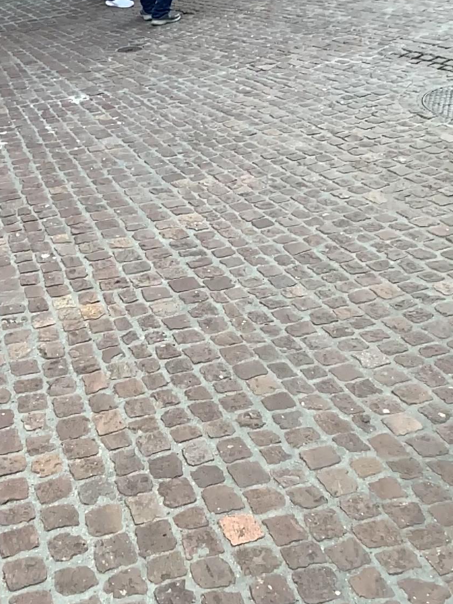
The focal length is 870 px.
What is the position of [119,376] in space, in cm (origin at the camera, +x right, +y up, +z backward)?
(-32, -23, -262)

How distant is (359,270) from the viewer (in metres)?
3.24

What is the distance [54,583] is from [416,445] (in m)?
1.00

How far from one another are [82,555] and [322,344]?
1117mm

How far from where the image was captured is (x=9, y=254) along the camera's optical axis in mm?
3404

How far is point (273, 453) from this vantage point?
2.29 meters

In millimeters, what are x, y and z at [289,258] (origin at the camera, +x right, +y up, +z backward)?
(243, 167, -3337)

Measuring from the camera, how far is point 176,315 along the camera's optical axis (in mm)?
2944

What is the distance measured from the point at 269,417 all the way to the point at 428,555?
614 mm

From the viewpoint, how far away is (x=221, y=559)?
1.96 metres

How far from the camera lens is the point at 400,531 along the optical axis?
2.04 meters

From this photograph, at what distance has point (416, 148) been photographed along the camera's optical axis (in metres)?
4.40

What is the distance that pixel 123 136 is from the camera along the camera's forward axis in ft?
15.3

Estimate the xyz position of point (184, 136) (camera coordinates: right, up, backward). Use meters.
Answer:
(-0.23, 0.89, -4.63)

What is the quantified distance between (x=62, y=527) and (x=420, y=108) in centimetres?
363

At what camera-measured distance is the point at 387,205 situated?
3781 mm
